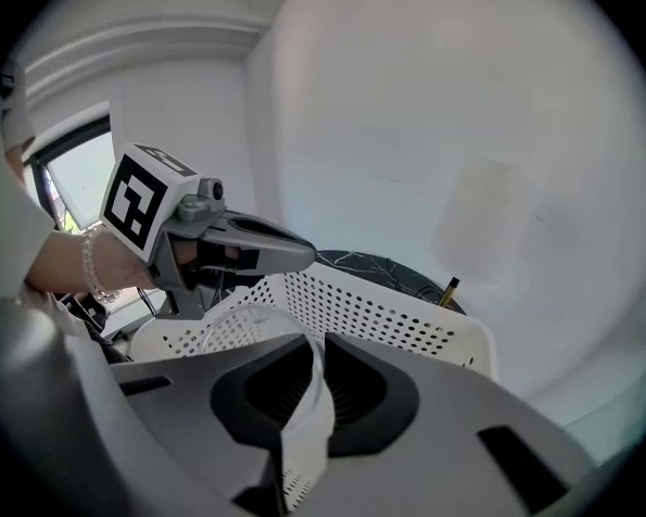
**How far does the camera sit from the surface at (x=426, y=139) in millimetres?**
roughly 362 mm

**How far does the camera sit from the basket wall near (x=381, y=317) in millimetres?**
roughly 217 mm

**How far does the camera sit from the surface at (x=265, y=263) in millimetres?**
roughly 138 mm

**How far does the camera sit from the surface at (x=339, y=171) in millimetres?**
roughly 651 mm

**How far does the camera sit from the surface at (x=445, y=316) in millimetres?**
roughly 163 mm

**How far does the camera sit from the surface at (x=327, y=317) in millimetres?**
roughly 285 mm

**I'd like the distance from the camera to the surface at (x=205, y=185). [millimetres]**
roughly 121 mm

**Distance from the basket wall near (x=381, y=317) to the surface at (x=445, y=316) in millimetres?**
roughly 84 mm

